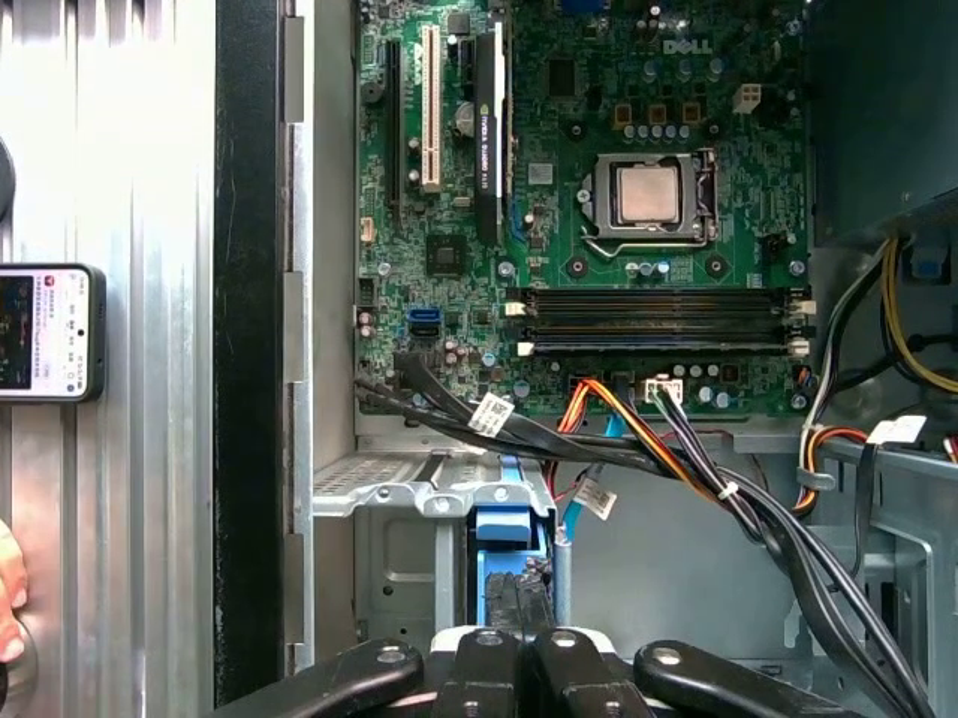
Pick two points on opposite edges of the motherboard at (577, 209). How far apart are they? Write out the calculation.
Actual size ≈ 24.3 cm
Edge pixels: (359, 209), (807, 209)
Size in pixels = 807 - 359 = 448 px
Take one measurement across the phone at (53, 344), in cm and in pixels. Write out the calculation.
Actual size ≈ 7.8 cm
Edge pixels: (53, 264), (53, 401)
Size in pixels = 401 - 264 = 137 px
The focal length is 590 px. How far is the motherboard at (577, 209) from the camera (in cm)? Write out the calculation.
Depth = focal length × actual size / size in pixels = 590 × 24.3 / 448 = 32.0 cm
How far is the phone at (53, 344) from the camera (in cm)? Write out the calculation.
Depth = focal length × actual size / size in pixels = 590 × 7.8 / 137 = 33.6 cm
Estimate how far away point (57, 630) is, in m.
0.342
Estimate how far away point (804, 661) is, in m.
0.326
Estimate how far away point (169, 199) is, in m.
0.343
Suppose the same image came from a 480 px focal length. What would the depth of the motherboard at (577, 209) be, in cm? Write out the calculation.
Depth = focal length × actual size / size in pixels = 480 × 24.3 / 448 = 26.0 cm
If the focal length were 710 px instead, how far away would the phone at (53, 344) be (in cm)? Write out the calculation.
Depth = focal length × actual size / size in pixels = 710 × 7.8 / 137 = 40.4 cm
